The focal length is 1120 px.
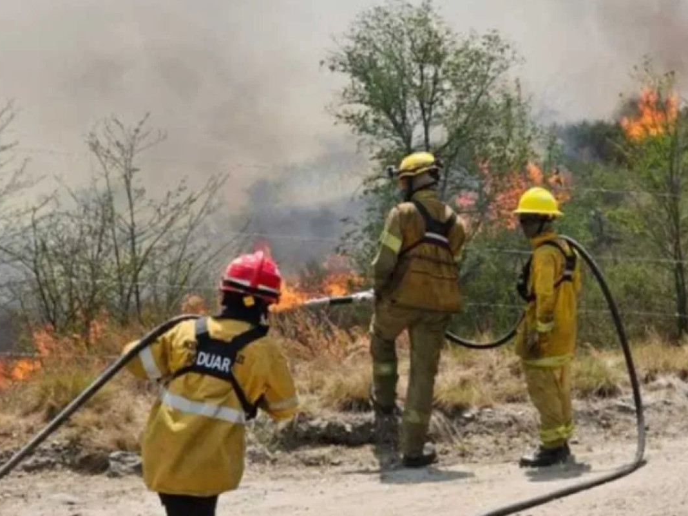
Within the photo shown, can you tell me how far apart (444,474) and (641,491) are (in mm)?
1334

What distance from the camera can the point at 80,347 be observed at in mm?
9453

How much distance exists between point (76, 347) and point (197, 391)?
5.59 m

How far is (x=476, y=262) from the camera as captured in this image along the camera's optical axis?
80.6ft

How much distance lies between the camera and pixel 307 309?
40.4 ft

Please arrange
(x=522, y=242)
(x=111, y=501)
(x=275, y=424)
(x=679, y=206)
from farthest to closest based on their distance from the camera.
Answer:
(x=522, y=242)
(x=679, y=206)
(x=275, y=424)
(x=111, y=501)

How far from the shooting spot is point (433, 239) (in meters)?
7.19

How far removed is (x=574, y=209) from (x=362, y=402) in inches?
774

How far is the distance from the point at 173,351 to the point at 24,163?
1557 cm

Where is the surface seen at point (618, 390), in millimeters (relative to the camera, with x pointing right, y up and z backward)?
(2146, -1034, -8743)

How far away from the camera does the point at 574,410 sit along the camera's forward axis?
8.37 meters

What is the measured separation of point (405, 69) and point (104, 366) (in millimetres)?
21861

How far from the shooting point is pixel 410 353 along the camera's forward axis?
24.0 ft

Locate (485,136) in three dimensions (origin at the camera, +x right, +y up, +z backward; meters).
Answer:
(3.73, 3.19, -29.46)

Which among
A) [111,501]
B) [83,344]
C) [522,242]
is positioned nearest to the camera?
[111,501]

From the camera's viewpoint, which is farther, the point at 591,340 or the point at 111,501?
the point at 591,340

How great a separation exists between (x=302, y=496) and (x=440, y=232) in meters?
1.93

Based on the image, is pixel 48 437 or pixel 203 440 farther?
pixel 48 437

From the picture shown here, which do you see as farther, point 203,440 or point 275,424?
point 275,424

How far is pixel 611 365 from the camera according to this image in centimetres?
914

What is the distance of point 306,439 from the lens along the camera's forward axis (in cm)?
763

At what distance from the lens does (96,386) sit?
5.36m

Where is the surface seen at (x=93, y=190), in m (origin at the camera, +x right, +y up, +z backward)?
(-3.85, 1.04, -17.25)
